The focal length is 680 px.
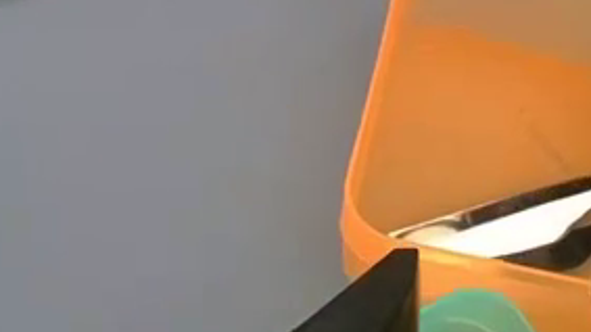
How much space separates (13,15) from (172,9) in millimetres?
70

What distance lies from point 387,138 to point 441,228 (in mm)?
54

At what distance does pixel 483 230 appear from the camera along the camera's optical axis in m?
0.295

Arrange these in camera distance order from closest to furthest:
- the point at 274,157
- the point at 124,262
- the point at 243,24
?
the point at 124,262 < the point at 274,157 < the point at 243,24

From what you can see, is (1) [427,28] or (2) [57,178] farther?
(1) [427,28]

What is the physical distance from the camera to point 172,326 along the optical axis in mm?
271

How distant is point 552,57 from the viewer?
1.187 ft

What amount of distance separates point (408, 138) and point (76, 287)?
0.509 ft

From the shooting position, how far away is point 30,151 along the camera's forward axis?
12.22 inches

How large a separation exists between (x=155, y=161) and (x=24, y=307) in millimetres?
76

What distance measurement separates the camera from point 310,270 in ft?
0.940

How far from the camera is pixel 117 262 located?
0.285 meters

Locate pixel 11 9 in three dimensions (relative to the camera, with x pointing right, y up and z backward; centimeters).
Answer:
(-13.0, 7.4, -35.2)

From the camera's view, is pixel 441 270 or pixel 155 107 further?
pixel 155 107

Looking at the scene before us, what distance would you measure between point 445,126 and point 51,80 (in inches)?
7.17

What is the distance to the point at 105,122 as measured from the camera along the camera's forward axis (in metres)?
0.321

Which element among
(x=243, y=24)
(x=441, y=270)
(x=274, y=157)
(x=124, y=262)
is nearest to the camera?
(x=441, y=270)

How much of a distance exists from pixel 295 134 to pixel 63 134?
9.8 centimetres

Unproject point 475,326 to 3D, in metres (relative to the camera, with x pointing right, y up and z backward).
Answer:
(0.060, -0.054, -0.218)

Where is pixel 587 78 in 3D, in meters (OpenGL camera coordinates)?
(0.165, 0.050, -0.357)

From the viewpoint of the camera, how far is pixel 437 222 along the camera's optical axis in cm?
29.9

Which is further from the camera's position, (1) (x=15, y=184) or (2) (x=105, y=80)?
(2) (x=105, y=80)

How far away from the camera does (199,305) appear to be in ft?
0.907
